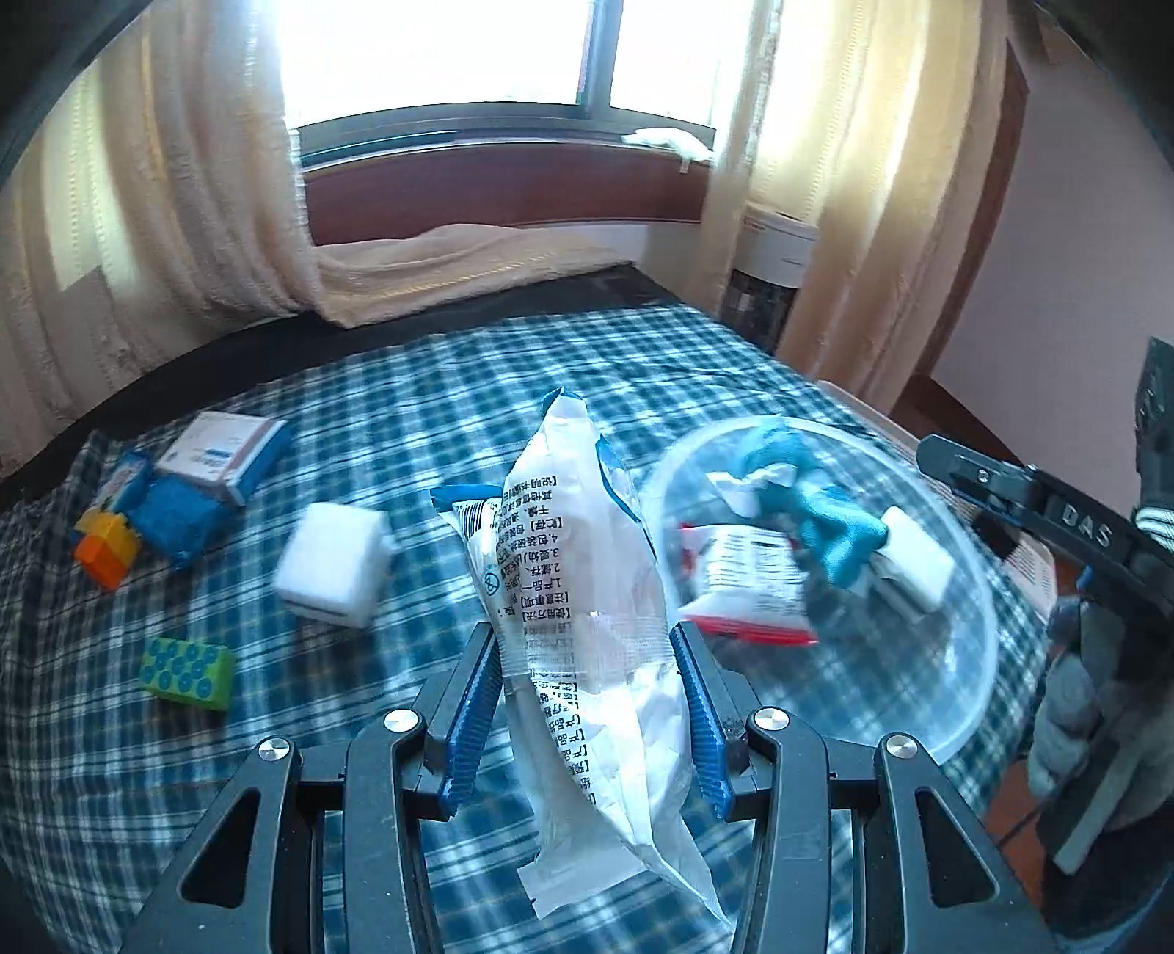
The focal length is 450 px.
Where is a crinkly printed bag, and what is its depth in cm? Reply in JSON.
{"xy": [579, 585], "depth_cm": 9.8}
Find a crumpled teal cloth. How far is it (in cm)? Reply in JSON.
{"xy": [830, 513], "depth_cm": 22.1}
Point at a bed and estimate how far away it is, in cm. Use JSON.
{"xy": [367, 383], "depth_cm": 31.4}
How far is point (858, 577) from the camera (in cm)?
21.3
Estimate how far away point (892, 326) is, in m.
0.851
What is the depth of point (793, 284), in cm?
53.9
